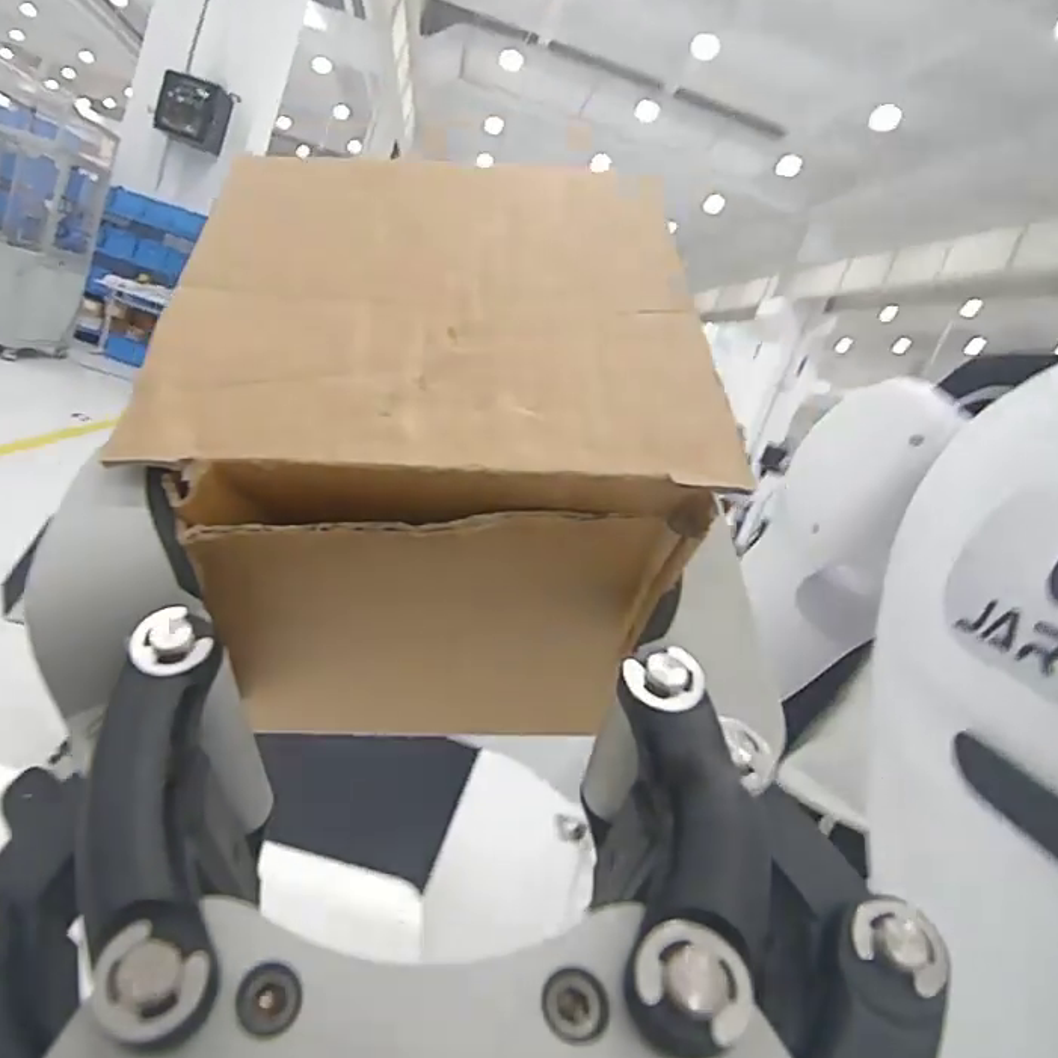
How wide is the cardboard at column 436, row 403, so I know how far to open the claw? A rough figure will do. Answer: ~9 cm
The cardboard at column 436, row 403 — depth? A rough figure will do. Answer: ~10 cm
